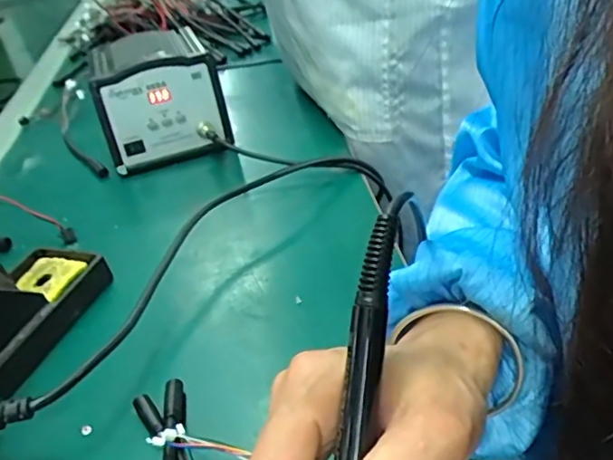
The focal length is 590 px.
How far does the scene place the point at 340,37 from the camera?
57.3 centimetres

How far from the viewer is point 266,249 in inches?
19.41

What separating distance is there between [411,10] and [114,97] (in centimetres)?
31.0

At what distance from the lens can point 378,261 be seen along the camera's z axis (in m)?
0.21

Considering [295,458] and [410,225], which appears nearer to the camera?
[295,458]

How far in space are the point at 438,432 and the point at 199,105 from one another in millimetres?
522

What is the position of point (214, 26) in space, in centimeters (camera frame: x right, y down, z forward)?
(-16.5, -36.2, 104.5)

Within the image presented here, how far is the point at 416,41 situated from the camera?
54.5 cm

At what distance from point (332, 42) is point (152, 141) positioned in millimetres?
219

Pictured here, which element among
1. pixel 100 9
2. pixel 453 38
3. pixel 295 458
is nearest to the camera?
pixel 295 458

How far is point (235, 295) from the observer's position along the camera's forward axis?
0.45m

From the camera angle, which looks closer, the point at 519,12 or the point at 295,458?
the point at 295,458

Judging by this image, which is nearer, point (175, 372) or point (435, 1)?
point (175, 372)

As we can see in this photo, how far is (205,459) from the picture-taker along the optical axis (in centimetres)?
32.2

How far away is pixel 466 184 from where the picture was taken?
39.5cm

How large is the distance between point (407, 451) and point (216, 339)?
238mm

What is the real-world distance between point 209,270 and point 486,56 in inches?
10.71

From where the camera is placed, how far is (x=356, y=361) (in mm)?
201

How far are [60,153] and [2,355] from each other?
40.5 centimetres

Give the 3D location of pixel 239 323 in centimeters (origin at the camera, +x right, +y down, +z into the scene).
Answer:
(-4.8, 6.7, 42.1)

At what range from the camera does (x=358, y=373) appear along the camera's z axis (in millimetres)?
201

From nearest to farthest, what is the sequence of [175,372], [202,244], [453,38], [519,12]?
[519,12]
[175,372]
[202,244]
[453,38]

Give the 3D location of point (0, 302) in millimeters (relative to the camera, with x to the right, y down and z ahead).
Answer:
(-204, 49, 391)
